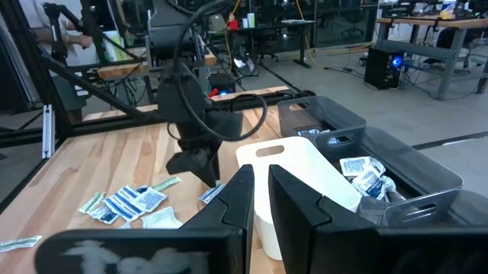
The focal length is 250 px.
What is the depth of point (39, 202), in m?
0.48
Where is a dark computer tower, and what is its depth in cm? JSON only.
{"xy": [385, 60], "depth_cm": 293.0}
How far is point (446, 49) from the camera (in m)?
2.40
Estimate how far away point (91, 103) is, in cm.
87.2
